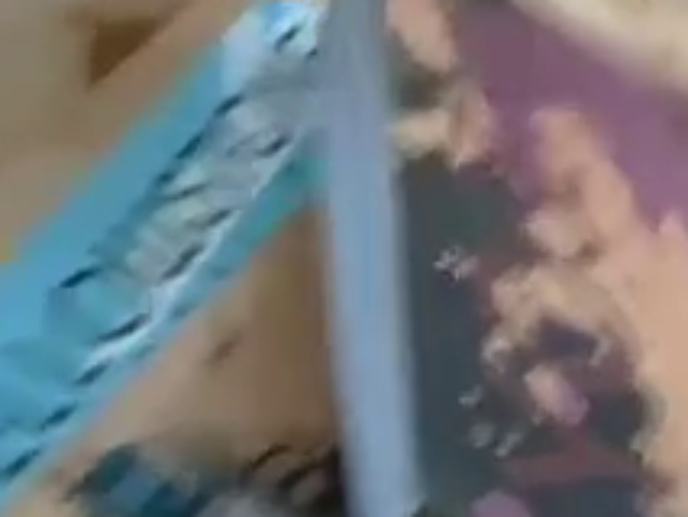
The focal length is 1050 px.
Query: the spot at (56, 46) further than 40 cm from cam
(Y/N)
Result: N
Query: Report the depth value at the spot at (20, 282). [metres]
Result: It's roughly 0.209 m from the lens.
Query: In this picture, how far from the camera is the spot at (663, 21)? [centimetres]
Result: About 32.4 cm from the camera.
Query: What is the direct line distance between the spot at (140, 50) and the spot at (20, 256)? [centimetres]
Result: Around 7.6 cm.
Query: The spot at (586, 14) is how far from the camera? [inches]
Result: It's about 12.4 in away.
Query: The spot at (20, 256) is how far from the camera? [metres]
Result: The spot at (20, 256) sits about 0.213 m away.
